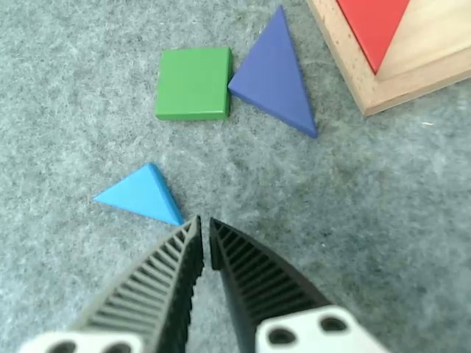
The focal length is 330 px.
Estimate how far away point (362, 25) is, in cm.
15.9
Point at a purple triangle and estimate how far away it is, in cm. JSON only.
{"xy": [276, 73], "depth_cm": 16.5}
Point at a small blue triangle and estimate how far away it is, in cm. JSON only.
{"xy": [140, 194], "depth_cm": 16.6}
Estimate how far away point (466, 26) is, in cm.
15.2
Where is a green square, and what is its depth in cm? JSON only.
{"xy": [193, 82], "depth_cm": 17.1}
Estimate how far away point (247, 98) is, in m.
0.166
